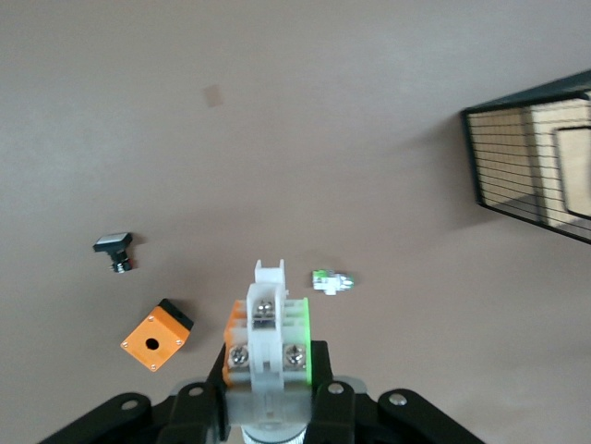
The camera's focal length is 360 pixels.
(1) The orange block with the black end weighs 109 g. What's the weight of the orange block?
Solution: The orange block weighs 109 g.
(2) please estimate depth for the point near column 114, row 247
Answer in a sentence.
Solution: That's 0.560 metres.
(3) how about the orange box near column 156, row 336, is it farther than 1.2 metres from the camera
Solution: Nope
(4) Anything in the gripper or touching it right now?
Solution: Nothing clearly held; the jaws look empty.
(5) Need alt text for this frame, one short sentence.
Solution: Wrist view of a robot gripper above a plain surface with a few small parts and a black wire basket.
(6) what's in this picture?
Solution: A white gripper with orange and green sides points at a greyish surface holding an orange block with a black end, a small black part, a small white and green part, and a black wire basket at the right.
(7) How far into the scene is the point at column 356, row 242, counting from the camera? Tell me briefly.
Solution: Looks like 0.601 metres.
